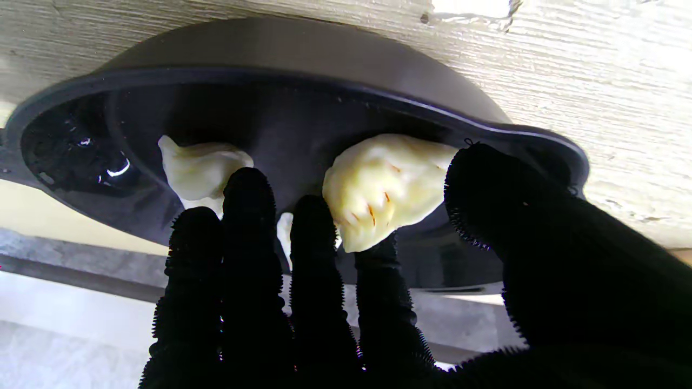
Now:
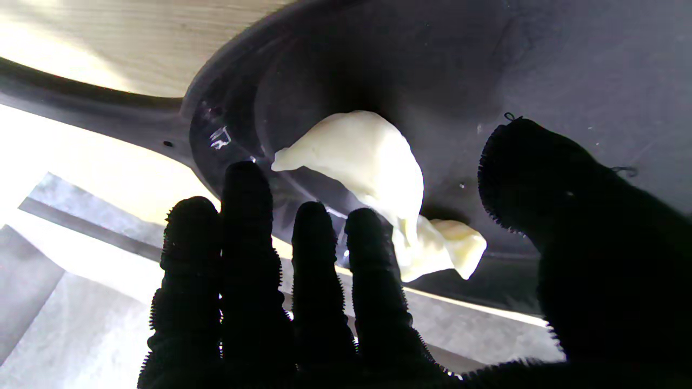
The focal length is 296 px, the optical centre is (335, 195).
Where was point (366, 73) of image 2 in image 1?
[204, 101]
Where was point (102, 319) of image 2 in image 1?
out of view
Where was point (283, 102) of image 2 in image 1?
[135, 122]
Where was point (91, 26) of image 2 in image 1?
out of view
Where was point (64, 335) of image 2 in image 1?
out of view
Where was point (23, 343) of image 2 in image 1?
out of view
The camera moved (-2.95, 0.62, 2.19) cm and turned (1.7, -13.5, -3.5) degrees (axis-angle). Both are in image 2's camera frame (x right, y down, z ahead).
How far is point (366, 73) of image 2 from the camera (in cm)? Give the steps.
In image 1: (204, 101)
Lens distortion: small
Without the rotation = (204, 101) rotated by (-1.7, 13.5, 3.5) degrees = (287, 111)
Shift in x = 287 − 366 = -79 px
Pixels from centre = 287 − 335 = -48 px
Depth = (focal length × move right − pixels from centre × move ahead) / shift = (296 × (-2.95) − (-48) × 2.19) / (-79) = (-873.2 − (-105.12)) / (-79) = -768.08 / (-79) = 9.7 cm
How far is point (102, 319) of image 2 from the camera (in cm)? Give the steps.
In image 1: out of view, so can't triangulate
Depth by eye ≈ 45.7 cm
